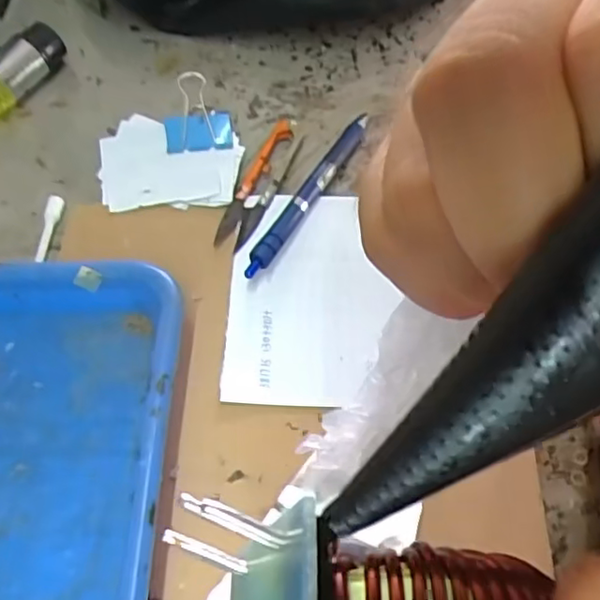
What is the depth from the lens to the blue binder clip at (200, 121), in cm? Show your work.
Edge pixels: (197, 72), (197, 151)
Physical span across the line of sight ≈ 4.9 cm
Apparent span = 151 - 72 = 79 px
Focal length ≈ 640 px
Distance = focal length * physical span / apparent span = 640 * 4.9 / 79 = 39.7 cm
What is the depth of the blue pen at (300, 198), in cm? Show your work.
Edge pixels: (367, 117), (245, 277)
Physical span across the line of sight ≈ 11.7 cm
Apparent span = sqrt((367 - 245)^2 + (277 - 117)^2) = 201 px
Distance = focal length * physical span / apparent span = 640 * 11.7 / 201 = 37.3 cm
